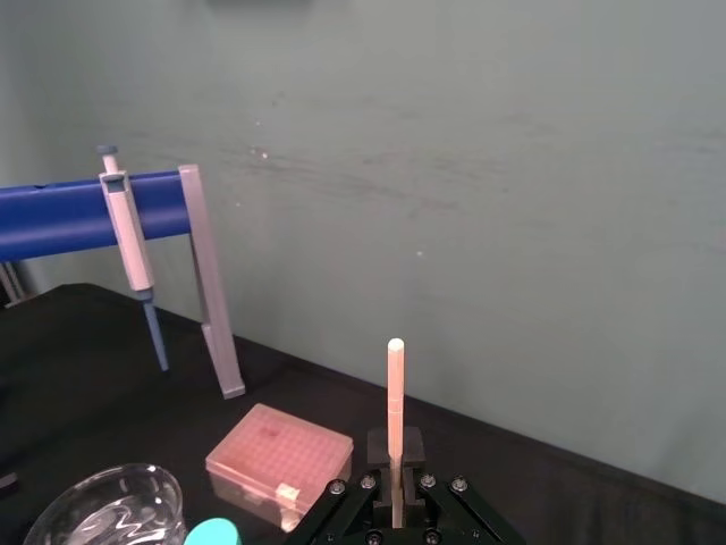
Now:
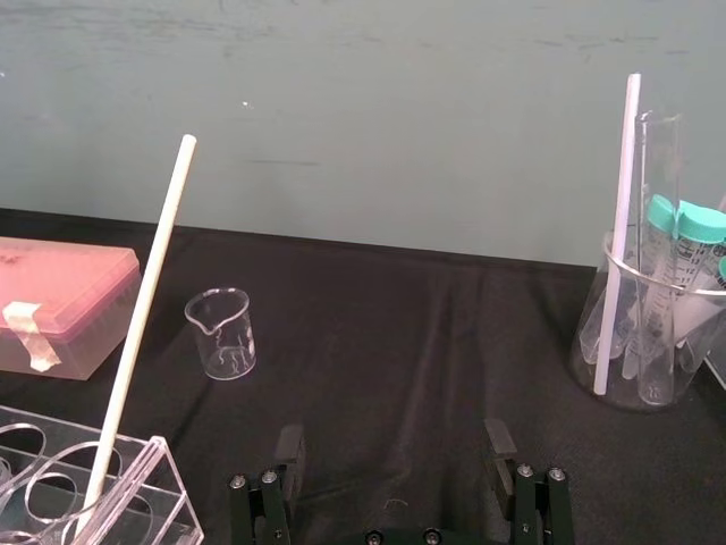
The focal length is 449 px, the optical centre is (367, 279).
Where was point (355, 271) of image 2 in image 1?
[513, 469]
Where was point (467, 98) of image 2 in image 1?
[628, 283]
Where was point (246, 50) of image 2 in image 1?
[429, 216]
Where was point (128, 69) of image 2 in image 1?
[331, 215]
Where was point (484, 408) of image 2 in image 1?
out of view
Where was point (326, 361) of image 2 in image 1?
out of view
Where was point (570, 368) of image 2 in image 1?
out of view
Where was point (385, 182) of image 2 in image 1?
[534, 336]
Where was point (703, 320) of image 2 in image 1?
out of view
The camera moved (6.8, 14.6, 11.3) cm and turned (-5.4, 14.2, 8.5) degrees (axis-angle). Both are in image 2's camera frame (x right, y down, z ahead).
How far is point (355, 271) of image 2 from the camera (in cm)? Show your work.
In image 1: (513, 469)
Lens distortion: small
Without the rotation = (513, 469) rotated by (5.4, -14.2, -8.5) degrees = (415, 399)
Parallax in y = 399 - 271 = 128 px
Pixels from centre = 399 - 279 = 120 px
Depth = (focal length * move down - pixels from centre * move ahead) / parallax = (449 * 14.6 - 120 * 11.3) / 128 = (6555.4 - 1356) / 128 = 5199.4 / 128 = 40.6 cm
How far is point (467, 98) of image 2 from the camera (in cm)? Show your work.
In image 1: (628, 283)
Lens distortion: small
Without the rotation = (628, 283) rotated by (5.4, -14.2, -8.5) degrees = (492, 215)
Parallax in y = 215 - 98 = 117 px
Pixels from centre = 215 - 279 = -64 px
Depth = (focal length * move down - pixels from centre * move ahead) / parallax = (449 * 14.6 - (-64) * 11.3) / 117 = (6555.4 - (-723.2)) / 117 = 7278.6 / 117 = 62.2 cm
